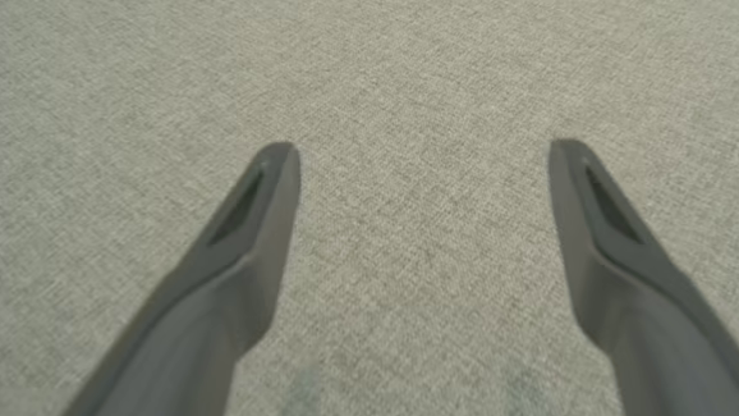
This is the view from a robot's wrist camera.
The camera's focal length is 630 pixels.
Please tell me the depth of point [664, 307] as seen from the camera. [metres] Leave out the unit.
0.076
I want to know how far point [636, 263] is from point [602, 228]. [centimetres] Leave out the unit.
0.7
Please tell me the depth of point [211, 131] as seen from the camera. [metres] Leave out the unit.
0.194
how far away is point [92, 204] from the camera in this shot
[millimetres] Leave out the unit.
178
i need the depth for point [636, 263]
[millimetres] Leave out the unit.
81
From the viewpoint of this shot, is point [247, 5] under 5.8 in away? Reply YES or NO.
NO
